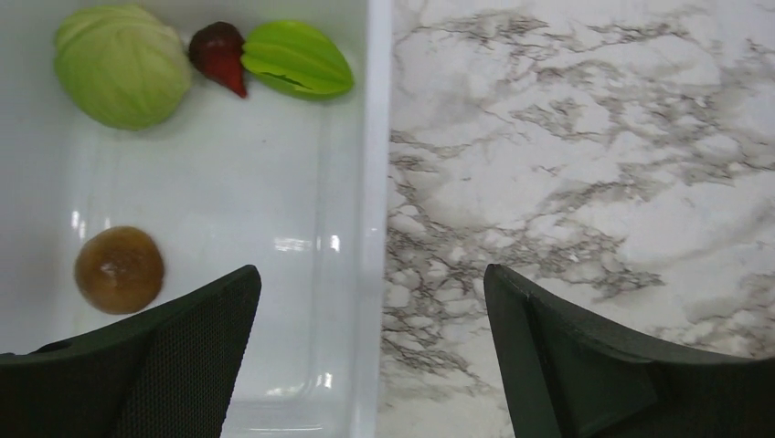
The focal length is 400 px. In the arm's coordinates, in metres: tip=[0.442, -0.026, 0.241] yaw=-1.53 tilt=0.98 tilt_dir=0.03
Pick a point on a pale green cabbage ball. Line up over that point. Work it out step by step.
Pale green cabbage ball: pixel (122, 67)
Where the gripper would land: (375, 271)
Gap right in the image ≈ -0.193 m
Gap up in the image ≈ 0.154 m
Image right, in the arm's axes = (cos(yaw), sin(yaw)) = (cos(-1.53), sin(-1.53)) = (0.041, -0.999)
Image up, in the arm's axes = (-sin(yaw), cos(yaw)) = (0.999, 0.041)
Move = gap right · image right + gap up · image up = -0.193 · (0.041, -0.999) + 0.154 · (0.999, 0.041) = (0.146, 0.199) m
New position = tip + move = (0.442, -0.026) + (0.146, 0.199) = (0.588, 0.173) m
Distance to move = √(0.146² + 0.199²) = 0.247 m
Lined up before the move (within 0.02 m)? 0.247 ≥ 0.02, so no
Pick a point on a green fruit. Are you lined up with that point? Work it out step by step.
Green fruit: pixel (294, 59)
Where the gripper would land: (375, 271)
Gap right in the image ≈ -0.070 m
Gap up in the image ≈ 0.177 m
Image right, in the arm's axes = (cos(yaw), sin(yaw)) = (cos(-1.53), sin(-1.53)) = (0.041, -0.999)
Image up, in the arm's axes = (-sin(yaw), cos(yaw)) = (0.999, 0.041)
Move = gap right · image right + gap up · image up = -0.070 · (0.041, -0.999) + 0.177 · (0.999, 0.041) = (0.174, 0.077) m
New position = tip + move = (0.442, -0.026) + (0.174, 0.077) = (0.616, 0.051) m
Distance to move = √(0.174² + 0.077²) = 0.190 m
Lined up (within 0.02 m)? 0.190 ≥ 0.02, so no
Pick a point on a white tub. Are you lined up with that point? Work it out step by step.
White tub: pixel (249, 182)
Where the gripper would land: (375, 271)
Gap right in the image ≈ -0.122 m
Gap up in the image ≈ 0.083 m
Image right, in the arm's axes = (cos(yaw), sin(yaw)) = (cos(-1.53), sin(-1.53)) = (0.041, -0.999)
Image up, in the arm's axes = (-sin(yaw), cos(yaw)) = (0.999, 0.041)
Move = gap right · image right + gap up · image up = -0.122 · (0.041, -0.999) + 0.083 · (0.999, 0.041) = (0.078, 0.125) m
New position = tip + move = (0.442, -0.026) + (0.078, 0.125) = (0.520, 0.099) m
Distance to move = √(0.078² + 0.125²) = 0.147 m
Lined up (within 0.02 m)? 0.147 ≥ 0.02, so no
